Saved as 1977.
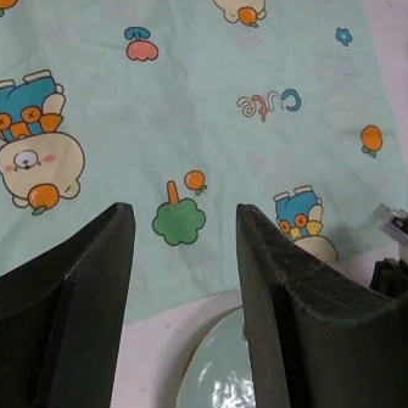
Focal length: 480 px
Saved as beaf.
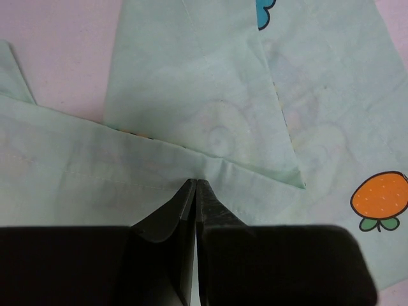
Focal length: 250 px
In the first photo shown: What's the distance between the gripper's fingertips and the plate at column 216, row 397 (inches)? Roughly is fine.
Roughly 14 inches.
